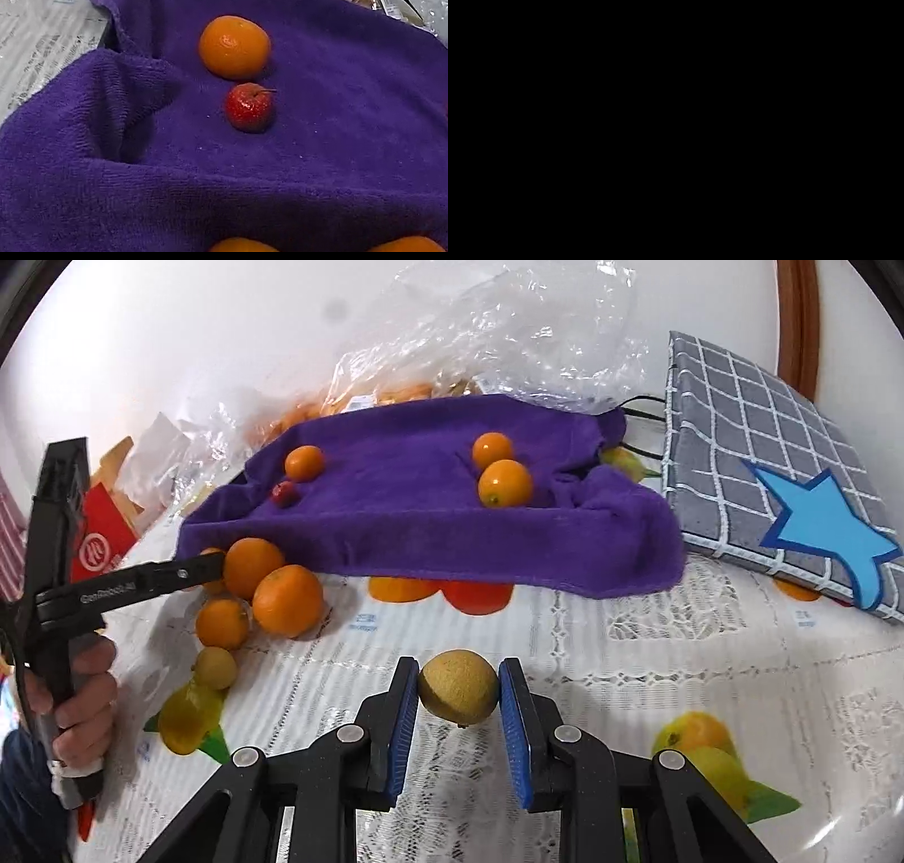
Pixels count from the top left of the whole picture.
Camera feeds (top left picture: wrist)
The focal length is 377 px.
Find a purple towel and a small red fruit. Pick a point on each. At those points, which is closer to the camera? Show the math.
Purple towel: at (334, 145), depth: about 20.2 cm
Small red fruit: at (249, 106), depth: about 17.5 cm
Compare the depths: 17.5 < 20.2
Closer to the camera: small red fruit
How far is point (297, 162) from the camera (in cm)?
18.3
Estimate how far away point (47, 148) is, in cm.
10.3
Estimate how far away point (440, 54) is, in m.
0.309
